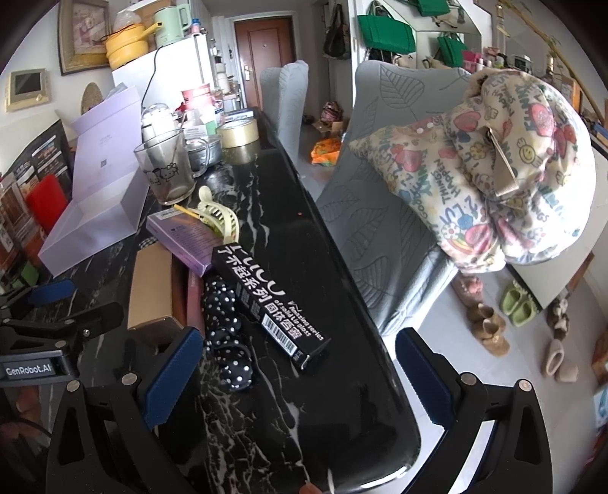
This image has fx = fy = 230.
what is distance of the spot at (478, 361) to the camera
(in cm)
73.2 cm
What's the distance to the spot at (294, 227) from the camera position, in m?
0.268 m
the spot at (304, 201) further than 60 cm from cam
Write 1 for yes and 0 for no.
0
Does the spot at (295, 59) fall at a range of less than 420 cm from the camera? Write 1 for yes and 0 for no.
1
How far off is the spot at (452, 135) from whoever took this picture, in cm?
19.2 cm
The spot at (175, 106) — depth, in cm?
83.4 cm
